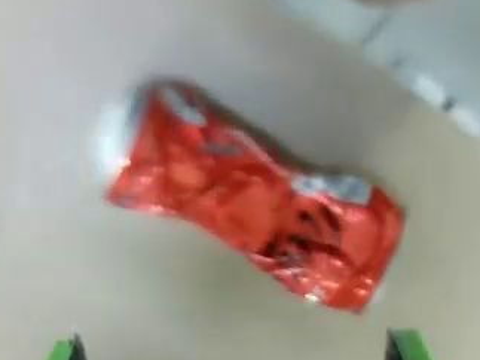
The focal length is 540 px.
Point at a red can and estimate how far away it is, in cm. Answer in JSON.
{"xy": [250, 201], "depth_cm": 20.5}
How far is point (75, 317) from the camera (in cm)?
25.7
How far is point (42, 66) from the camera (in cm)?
23.7
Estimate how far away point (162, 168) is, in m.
0.200
